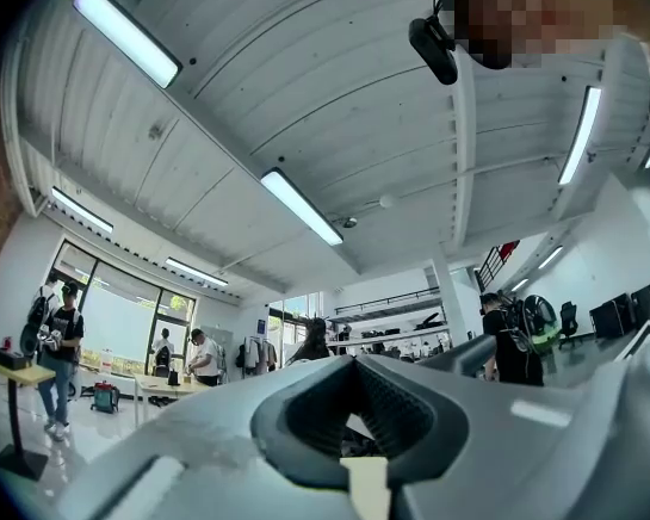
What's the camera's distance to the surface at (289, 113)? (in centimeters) 107.2 cm
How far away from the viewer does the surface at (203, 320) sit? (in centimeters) 339.4 cm
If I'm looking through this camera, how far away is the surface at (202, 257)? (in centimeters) 238.1 cm
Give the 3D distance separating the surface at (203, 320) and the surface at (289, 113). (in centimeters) 400.9 cm
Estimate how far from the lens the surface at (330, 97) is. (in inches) 38.2 in
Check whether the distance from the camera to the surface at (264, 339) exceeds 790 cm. no
